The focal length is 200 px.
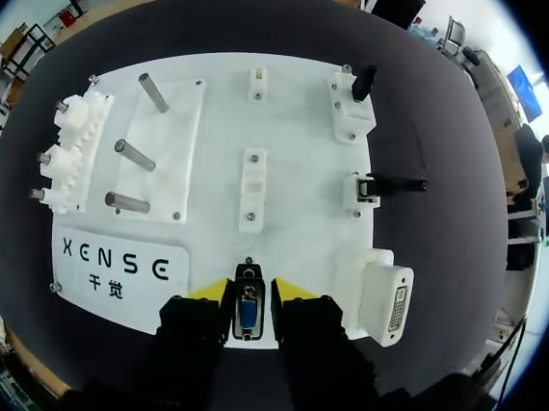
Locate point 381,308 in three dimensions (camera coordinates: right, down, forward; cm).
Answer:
(5.9, 5.5, 8.8)

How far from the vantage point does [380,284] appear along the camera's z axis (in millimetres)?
94

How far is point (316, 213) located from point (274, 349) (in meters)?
0.112

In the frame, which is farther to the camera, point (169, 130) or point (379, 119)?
point (379, 119)

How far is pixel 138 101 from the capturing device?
0.133 m

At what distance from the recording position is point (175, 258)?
0.411ft

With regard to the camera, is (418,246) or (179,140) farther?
(418,246)

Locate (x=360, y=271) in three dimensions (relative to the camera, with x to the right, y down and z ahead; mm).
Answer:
(54, 41, 113)

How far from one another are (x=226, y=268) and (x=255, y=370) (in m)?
0.096

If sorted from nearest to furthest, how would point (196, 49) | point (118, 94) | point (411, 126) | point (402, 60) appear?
point (118, 94) < point (196, 49) < point (411, 126) < point (402, 60)

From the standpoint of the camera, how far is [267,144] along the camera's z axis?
0.145 metres

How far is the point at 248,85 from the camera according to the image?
15.0 cm

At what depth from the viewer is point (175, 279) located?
12.3 cm

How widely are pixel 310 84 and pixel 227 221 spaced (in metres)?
0.138

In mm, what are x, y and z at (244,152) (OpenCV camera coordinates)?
(-21, -38, 141)

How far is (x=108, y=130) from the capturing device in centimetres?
12.9

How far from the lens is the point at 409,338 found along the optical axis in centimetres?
15.0

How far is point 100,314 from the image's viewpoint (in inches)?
4.21

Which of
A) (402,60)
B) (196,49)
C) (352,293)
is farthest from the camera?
(402,60)

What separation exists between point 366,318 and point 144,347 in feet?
0.579

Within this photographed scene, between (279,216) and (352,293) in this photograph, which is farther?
(279,216)

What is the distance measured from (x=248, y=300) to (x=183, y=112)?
0.139 m

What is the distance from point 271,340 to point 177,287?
0.260 feet
